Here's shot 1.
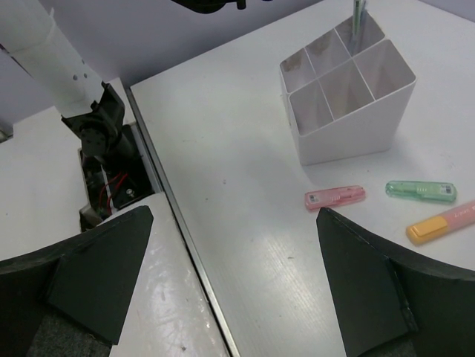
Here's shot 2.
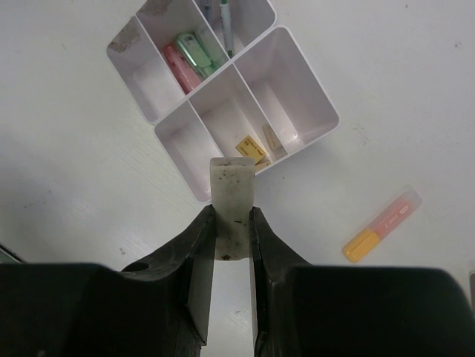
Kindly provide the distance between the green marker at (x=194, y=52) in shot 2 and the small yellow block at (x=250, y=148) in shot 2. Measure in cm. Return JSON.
{"estimate_cm": 13.2}
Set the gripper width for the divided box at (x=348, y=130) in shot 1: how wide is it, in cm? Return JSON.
{"estimate_cm": 18.5}
